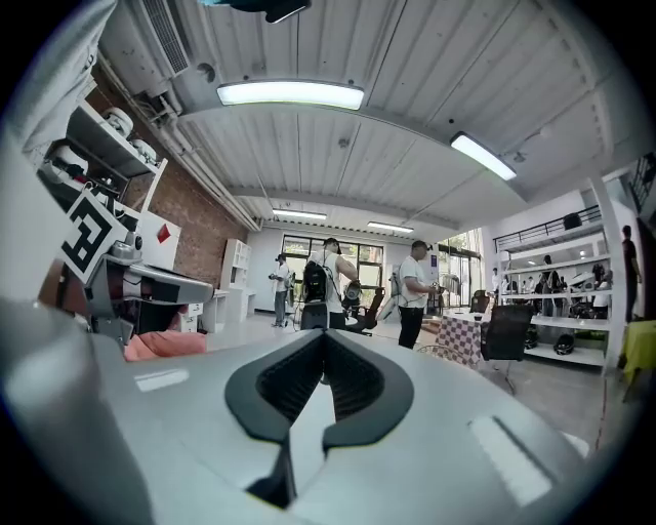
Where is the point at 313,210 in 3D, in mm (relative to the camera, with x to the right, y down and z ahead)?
(-325, -1199, 4007)

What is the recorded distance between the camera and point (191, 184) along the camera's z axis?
6.722 feet

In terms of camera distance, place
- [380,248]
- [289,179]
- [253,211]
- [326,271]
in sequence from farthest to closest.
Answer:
[380,248]
[253,211]
[289,179]
[326,271]

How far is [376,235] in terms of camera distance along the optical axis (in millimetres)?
5095

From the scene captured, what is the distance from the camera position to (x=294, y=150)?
2.01m

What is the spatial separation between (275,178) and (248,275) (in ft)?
9.98

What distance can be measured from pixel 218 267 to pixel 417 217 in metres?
4.90

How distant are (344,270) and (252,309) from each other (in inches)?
150.21

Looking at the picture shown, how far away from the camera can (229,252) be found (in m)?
3.53

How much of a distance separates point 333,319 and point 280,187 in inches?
109.72

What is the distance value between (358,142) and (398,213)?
2047 millimetres

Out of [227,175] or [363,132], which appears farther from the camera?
[227,175]

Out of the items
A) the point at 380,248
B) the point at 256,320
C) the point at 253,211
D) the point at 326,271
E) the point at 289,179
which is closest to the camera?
the point at 326,271

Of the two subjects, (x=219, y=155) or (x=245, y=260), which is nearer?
(x=219, y=155)

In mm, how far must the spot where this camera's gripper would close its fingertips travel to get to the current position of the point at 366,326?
3002

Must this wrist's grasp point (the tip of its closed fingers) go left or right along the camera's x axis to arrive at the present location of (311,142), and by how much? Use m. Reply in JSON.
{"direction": "left", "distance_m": 0.189}

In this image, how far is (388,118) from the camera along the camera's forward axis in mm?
1229

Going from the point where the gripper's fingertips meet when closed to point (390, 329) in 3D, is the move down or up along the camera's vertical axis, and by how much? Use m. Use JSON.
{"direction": "down", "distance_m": 1.888}

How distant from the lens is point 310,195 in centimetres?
313.1

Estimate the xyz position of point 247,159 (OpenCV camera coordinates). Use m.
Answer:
(-1.305, -1.620, 2.201)

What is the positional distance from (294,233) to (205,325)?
345.2 cm

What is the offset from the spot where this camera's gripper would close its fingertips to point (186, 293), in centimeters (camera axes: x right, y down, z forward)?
(-13.9, -1.3, 2.1)

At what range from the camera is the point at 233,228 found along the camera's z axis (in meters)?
3.80

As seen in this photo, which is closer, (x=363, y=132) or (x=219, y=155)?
(x=363, y=132)

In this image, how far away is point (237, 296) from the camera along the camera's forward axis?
3.35 meters

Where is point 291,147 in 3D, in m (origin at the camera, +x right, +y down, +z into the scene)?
(-0.488, -1.575, 1.954)

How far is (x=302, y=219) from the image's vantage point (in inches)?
181.93
